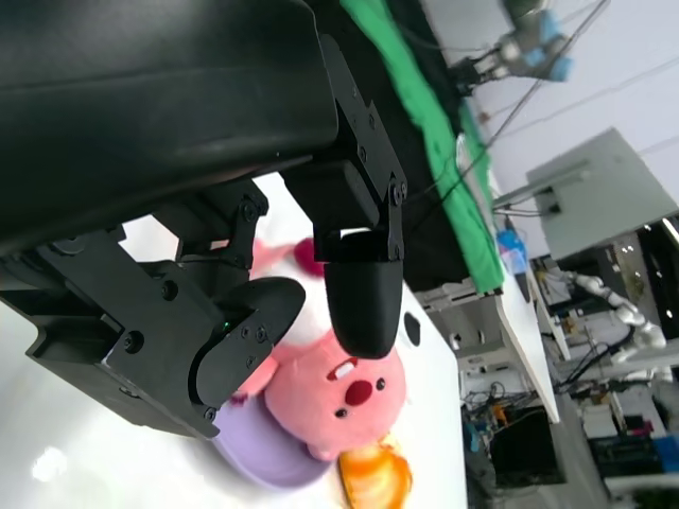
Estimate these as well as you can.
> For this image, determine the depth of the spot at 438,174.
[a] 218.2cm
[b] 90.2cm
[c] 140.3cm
b
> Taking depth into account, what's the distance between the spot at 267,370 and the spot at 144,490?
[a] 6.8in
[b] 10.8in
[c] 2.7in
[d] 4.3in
d
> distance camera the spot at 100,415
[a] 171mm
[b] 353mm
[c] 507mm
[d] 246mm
d
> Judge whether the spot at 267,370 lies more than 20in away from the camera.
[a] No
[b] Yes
a
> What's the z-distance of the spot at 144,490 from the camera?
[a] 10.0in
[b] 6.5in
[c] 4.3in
a
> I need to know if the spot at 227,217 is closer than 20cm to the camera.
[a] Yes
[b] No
a
